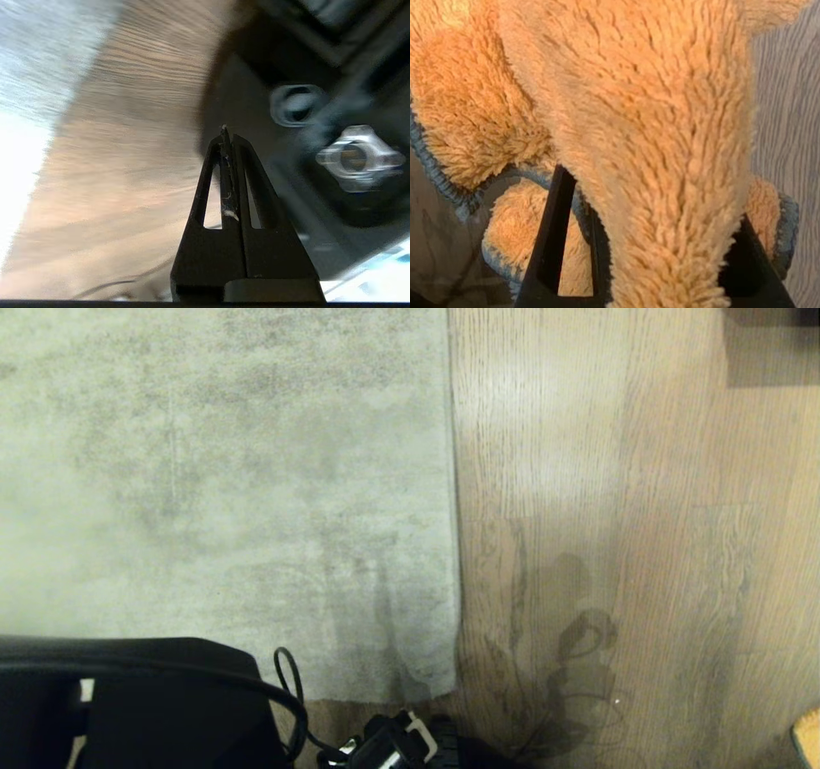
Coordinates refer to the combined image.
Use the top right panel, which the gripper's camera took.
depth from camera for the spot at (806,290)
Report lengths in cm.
Somewhere near 56.8 centimetres.

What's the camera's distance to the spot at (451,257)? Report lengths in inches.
About 21.0 inches.

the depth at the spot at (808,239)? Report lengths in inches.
Maybe 21.2 inches.

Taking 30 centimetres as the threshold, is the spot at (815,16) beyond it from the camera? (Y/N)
Y

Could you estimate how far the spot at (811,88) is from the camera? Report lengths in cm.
Maybe 47.0 centimetres.

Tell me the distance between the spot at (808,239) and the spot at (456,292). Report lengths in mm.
Roughly 374 millimetres.

